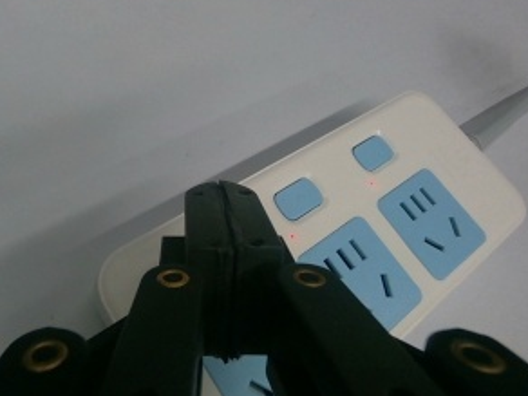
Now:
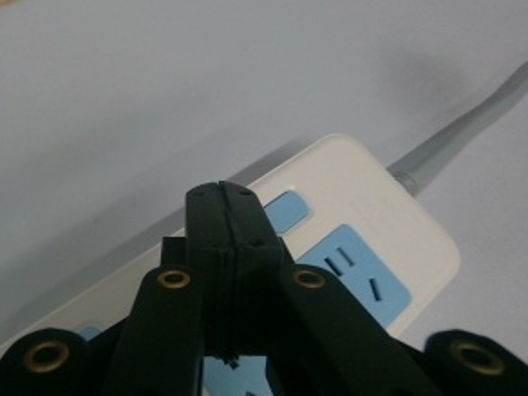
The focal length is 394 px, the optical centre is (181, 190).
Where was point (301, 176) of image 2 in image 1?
[385, 123]
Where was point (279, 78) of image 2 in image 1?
[346, 45]
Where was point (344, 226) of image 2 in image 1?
[425, 171]
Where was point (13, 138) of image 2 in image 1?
[106, 74]
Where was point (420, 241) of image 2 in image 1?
[491, 190]
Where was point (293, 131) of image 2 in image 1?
[360, 93]
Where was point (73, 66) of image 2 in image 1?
[157, 14]
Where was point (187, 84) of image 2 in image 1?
[262, 41]
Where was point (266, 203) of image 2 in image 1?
[356, 143]
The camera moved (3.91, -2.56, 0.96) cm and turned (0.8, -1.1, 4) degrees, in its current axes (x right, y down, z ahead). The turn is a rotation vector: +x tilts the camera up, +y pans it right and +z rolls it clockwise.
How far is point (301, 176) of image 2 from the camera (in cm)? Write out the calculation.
Match in image 1: (385, 123)
Lens distortion: small
Corrected for the turn = (385, 123) rotated by (-0.8, 1.1, -4) degrees = (389, 114)
Disparity in x = 389 - 301 = 88 px
Pixels from centre = 389 - 181 = 208 px
Depth = (focal length · move right - pixels from centre · move ahead) / disparity = (394 · 3.91 - 208 · 0.96) / 88 = (1540.54 - 199.68) / 88 = 1340.86 / 88 = 15.2 cm
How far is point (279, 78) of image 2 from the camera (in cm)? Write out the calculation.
Match in image 1: (346, 45)
Lens distortion: small
Corrected for the turn = (346, 45) rotated by (-0.8, 1.1, -4) degrees = (344, 39)
Disparity in x = 344 - 279 = 65 px
Pixels from centre = 344 - 181 = 163 px
Depth = (focal length · move right - pixels from centre · move ahead) / disparity = (394 · 3.91 - 163 · 0.96) / 65 = (1540.54 - 156.48) / 65 = 1384.06 / 65 = 21.3 cm
